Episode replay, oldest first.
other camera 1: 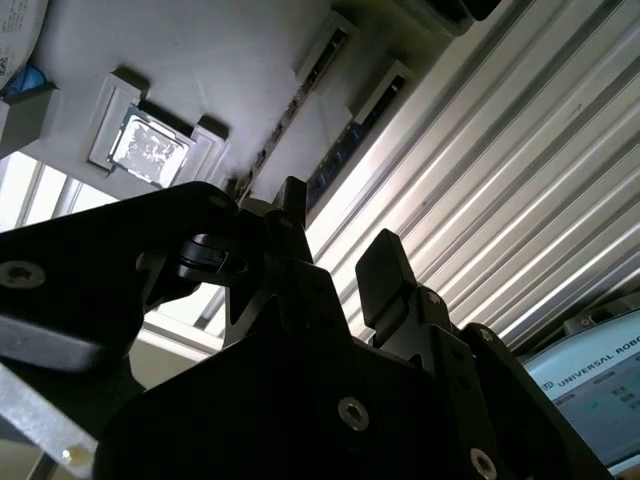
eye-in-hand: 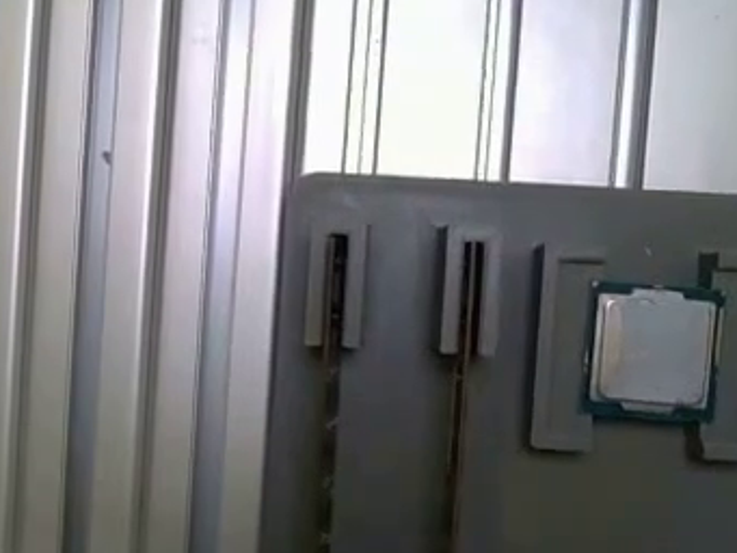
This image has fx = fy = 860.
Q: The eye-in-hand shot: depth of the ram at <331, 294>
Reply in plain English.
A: About 23.4 centimetres from the camera.
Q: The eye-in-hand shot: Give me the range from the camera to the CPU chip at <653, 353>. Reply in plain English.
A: The CPU chip at <653, 353> sits about 22.9 centimetres away.
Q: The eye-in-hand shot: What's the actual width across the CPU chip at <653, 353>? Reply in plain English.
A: Best guess: 3.4 centimetres.
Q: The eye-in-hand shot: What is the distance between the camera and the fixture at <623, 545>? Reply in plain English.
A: Estimated at 24.4 centimetres.
